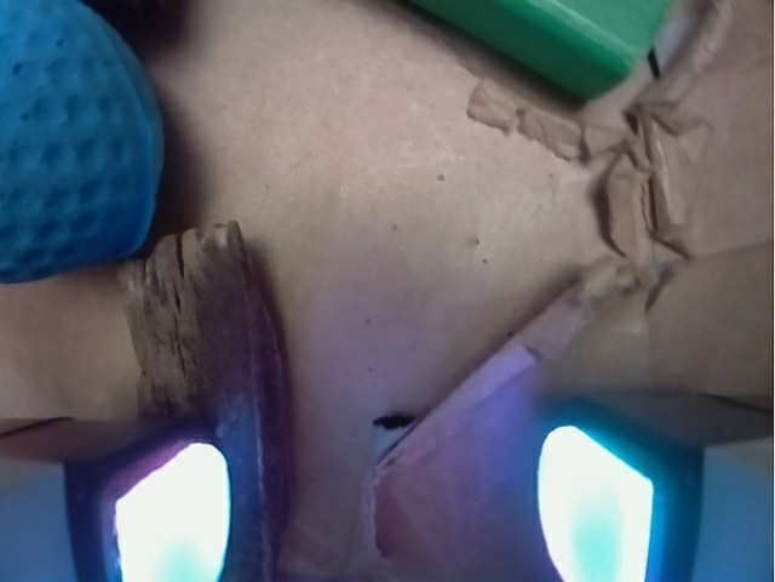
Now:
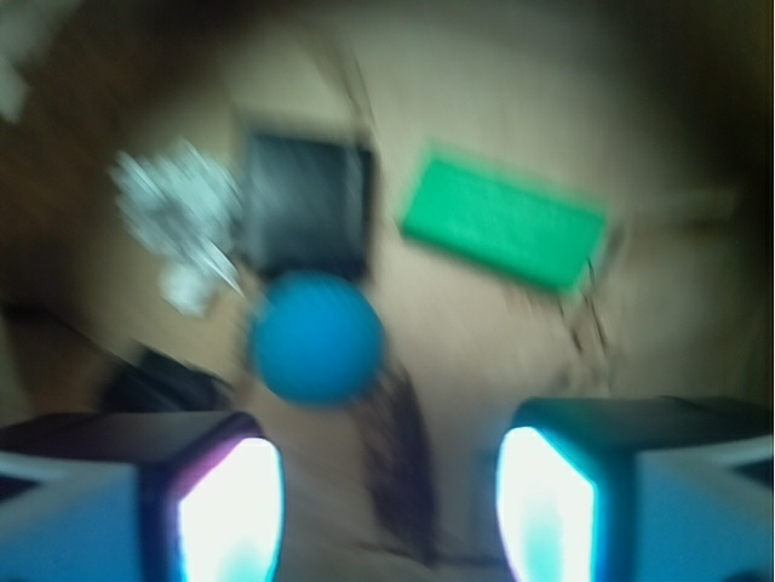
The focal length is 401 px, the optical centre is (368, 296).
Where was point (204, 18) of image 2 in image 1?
out of view
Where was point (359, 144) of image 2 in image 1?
out of view
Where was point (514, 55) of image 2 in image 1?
out of view
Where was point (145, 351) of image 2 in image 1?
out of view
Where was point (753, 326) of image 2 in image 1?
out of view
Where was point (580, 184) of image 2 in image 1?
out of view
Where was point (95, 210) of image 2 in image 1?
out of view
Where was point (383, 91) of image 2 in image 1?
out of view
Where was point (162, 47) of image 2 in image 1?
out of view
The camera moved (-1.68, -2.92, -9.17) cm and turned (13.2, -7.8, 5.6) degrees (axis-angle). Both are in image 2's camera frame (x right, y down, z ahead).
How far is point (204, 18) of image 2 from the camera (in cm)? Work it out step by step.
Same point in image 1: out of view, so can't triangulate
Depth by eye ≈ 15.2 cm
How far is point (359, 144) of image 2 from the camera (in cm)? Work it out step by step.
Same point in image 1: out of view, so can't triangulate
Depth by eye ≈ 12.3 cm
